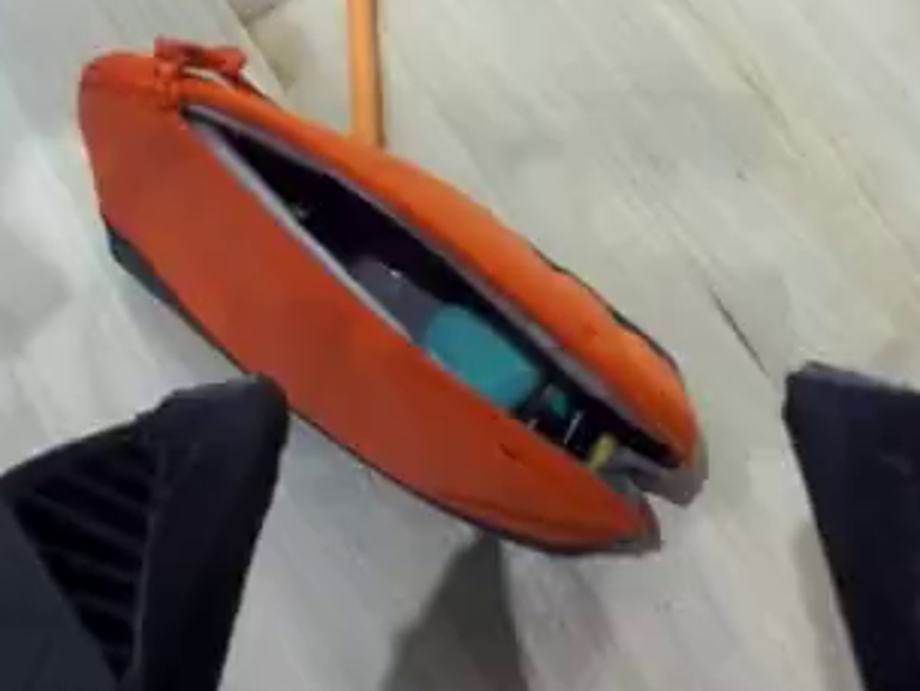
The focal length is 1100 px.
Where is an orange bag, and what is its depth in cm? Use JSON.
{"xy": [279, 209], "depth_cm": 31.3}
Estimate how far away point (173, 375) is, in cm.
39.9
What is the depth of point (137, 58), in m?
0.333
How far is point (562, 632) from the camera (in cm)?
36.2
